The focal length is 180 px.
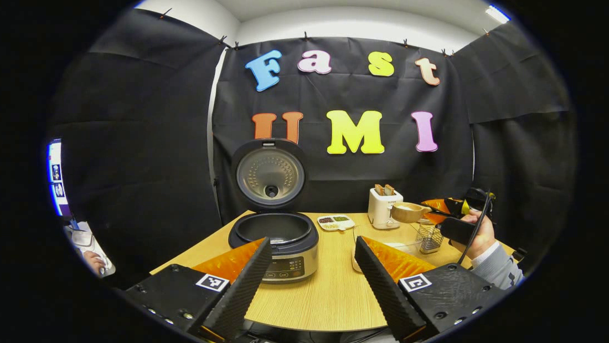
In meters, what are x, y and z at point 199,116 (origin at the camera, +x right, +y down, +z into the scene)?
(-0.632, -0.358, 0.863)

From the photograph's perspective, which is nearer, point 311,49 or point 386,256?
point 386,256

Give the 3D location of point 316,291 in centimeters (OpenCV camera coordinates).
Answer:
(2.1, 31.6, 32.1)

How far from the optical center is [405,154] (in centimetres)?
89.2

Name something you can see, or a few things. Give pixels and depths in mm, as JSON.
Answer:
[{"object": "worktop", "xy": [331, 289], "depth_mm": 322}]

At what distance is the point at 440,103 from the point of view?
77.1cm

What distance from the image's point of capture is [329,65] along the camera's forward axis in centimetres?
90.2

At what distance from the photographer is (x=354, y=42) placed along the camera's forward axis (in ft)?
2.800

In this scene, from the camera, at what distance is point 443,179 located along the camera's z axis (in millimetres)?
795

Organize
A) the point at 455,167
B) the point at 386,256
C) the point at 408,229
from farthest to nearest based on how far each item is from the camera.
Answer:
the point at 455,167 > the point at 408,229 > the point at 386,256

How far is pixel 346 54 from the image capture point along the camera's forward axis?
0.875 meters

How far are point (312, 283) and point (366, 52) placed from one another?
135.4 centimetres

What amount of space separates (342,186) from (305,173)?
1.665 ft

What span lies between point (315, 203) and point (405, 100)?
0.890 m

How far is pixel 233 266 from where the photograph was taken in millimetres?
93

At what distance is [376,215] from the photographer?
63.8cm

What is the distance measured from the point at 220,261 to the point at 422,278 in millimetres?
123

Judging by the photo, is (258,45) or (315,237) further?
(258,45)
